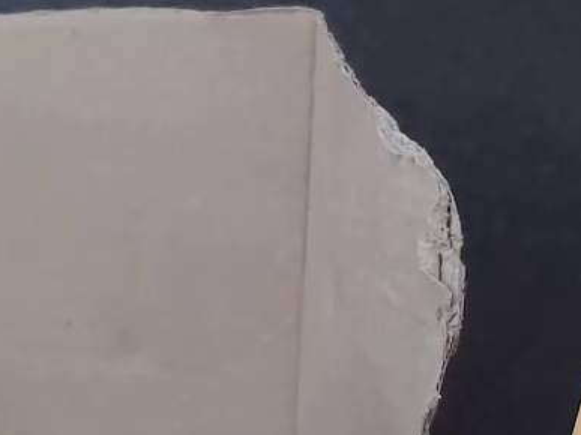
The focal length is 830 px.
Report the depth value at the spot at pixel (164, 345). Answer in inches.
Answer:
8.3
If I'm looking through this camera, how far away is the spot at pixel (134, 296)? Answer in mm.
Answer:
212
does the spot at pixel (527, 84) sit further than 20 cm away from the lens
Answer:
Yes.
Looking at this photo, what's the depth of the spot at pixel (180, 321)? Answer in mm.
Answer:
210
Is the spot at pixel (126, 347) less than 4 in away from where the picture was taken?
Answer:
No.
